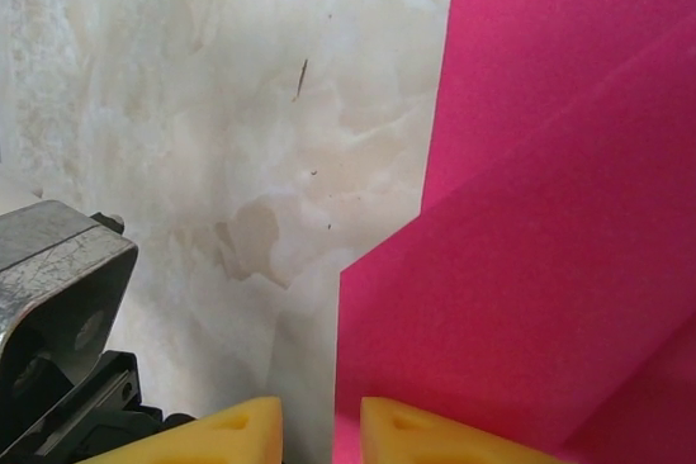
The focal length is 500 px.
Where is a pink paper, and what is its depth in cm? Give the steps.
Pixel: (503, 315)
Opposite edges: (467, 180), (621, 383)
Size in the image = √((621 - 467)² + (383 - 180)²) = 255 px
Actual size ≈ 3.9 cm
Distance from the camera = focal length · actual size / size in the image = 500 · 3.9 / 255 = 7.6 cm
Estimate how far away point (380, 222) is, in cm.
12.0
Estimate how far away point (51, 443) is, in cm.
13.4
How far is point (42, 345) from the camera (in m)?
0.088
